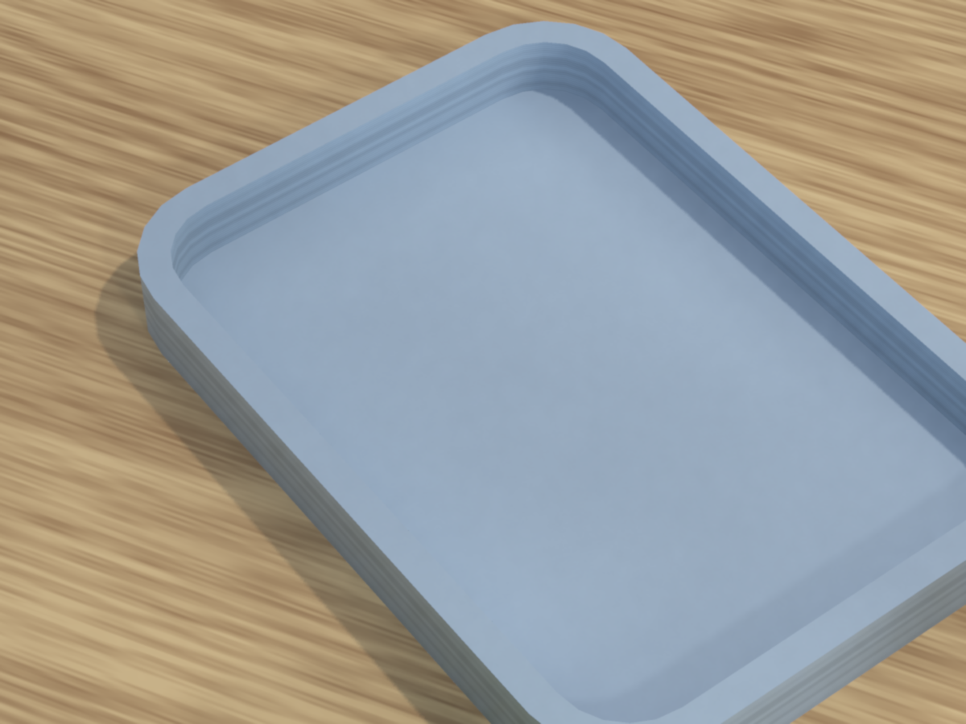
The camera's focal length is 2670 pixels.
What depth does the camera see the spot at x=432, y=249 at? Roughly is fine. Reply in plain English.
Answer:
The spot at x=432, y=249 has a depth from the camera of 61 centimetres.
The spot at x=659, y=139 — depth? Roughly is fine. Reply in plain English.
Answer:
Seen from the camera, the spot at x=659, y=139 lies at a depth of 63 centimetres.
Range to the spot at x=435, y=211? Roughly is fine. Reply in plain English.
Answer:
The camera is separated from the spot at x=435, y=211 by 62 centimetres.
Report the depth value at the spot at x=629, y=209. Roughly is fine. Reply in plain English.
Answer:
The camera is separated from the spot at x=629, y=209 by 62 centimetres.
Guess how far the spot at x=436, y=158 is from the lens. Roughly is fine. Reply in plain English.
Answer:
As far as I can tell, the spot at x=436, y=158 is 63 centimetres from the camera.
